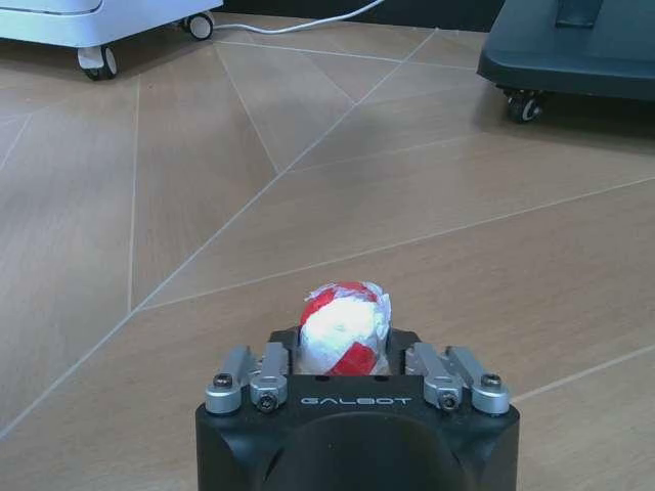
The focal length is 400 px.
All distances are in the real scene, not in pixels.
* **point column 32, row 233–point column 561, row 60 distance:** 515 mm
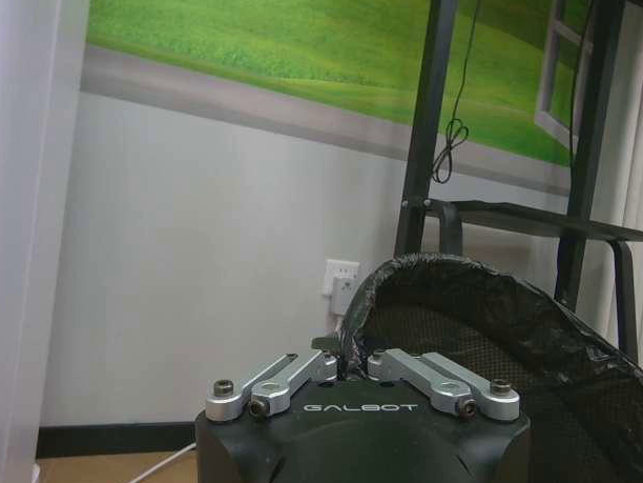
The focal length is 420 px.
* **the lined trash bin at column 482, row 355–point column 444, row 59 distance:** 740 mm
